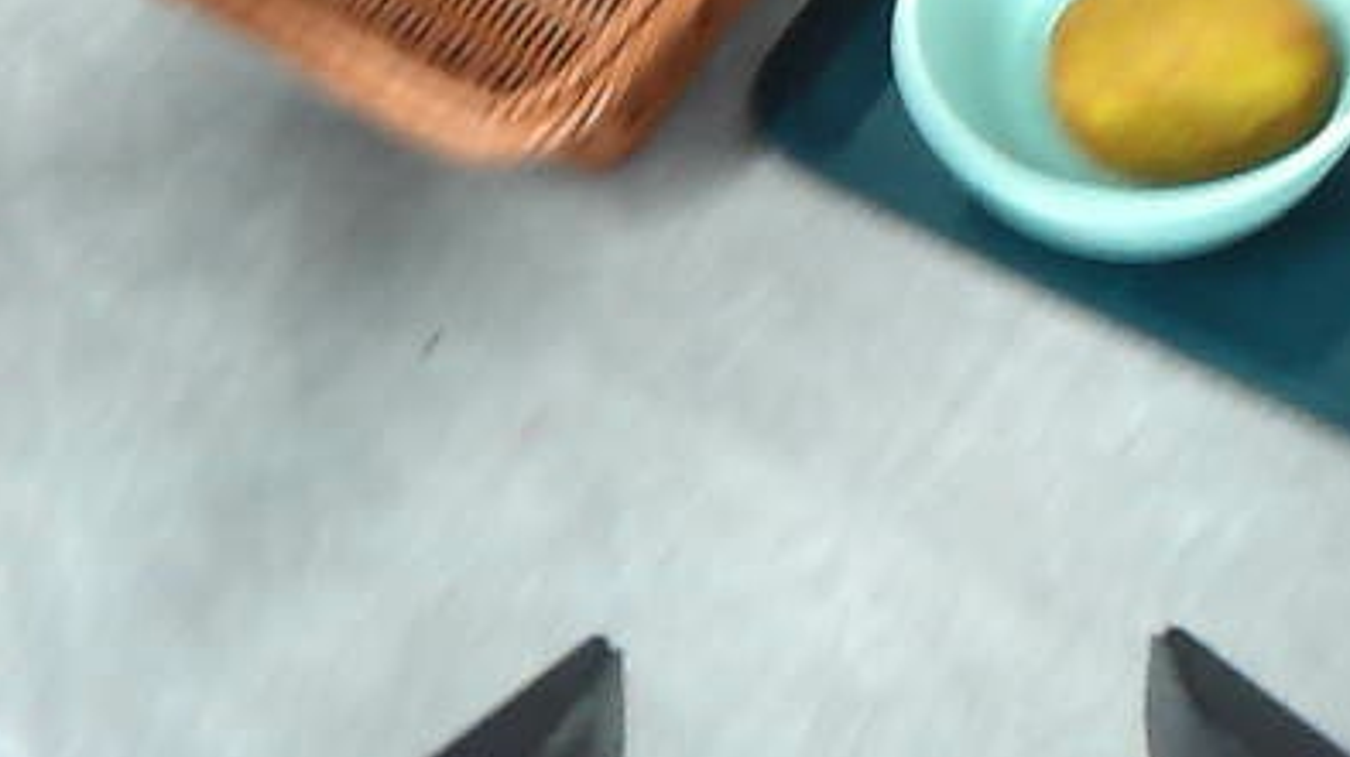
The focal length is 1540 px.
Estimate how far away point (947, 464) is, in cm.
39.2
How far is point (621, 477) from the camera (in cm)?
40.8
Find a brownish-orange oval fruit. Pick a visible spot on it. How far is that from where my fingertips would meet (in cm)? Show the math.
Where the fingertips would meet: pixel (889, 684), depth ≈ 12.3 cm
Brownish-orange oval fruit: pixel (1194, 63), depth ≈ 37.3 cm
Ahead = object depth − fingertip depth = 37.3 − 12.3 = 25.0 cm
Right of the fingertips ≈ 7.6 cm
Down from the fingertips ≈ -9.0 cm
Straight-line distance = √(ahead² + right² + down²) = √(25.0² + 7.6² + (-9.0)²) = 27.6 cm
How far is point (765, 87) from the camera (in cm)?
45.4
